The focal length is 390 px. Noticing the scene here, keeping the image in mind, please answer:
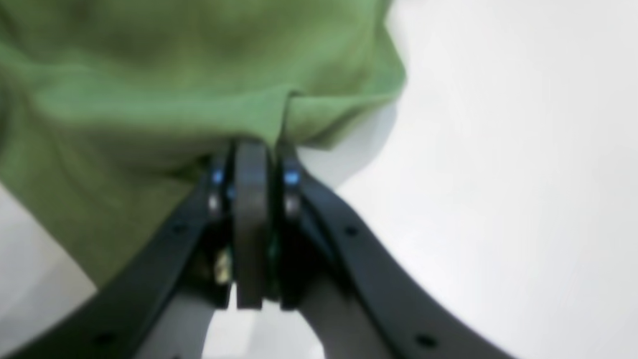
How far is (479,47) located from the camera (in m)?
0.231

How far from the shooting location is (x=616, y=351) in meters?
0.238

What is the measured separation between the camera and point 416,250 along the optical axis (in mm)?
238

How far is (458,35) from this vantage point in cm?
23.1

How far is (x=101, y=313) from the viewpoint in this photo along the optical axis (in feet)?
0.186

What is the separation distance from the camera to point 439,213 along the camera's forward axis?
0.777 ft

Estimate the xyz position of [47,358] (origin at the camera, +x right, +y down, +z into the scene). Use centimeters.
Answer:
(-3.6, 2.4, 4.7)

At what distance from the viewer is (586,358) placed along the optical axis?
239mm

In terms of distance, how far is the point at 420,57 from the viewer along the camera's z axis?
23.3 centimetres

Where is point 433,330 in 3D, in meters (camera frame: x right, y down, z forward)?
(0.017, 0.023, 0.060)

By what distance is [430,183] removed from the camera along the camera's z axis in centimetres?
23.6

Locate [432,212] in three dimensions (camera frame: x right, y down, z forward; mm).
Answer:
(64, 19, 237)
